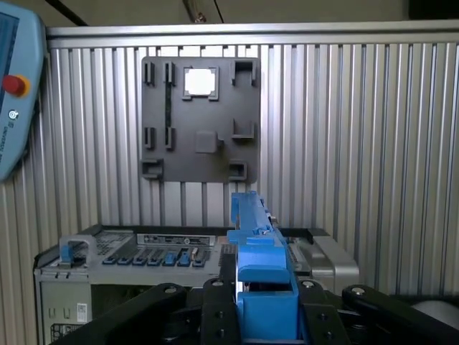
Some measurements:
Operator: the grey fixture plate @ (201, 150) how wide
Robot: 206 millimetres
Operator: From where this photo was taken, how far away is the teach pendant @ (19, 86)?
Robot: 454 millimetres
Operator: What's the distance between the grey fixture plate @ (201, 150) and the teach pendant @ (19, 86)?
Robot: 337 millimetres
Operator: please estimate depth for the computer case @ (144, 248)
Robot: 464 millimetres
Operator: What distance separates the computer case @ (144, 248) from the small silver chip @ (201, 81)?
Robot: 293 millimetres
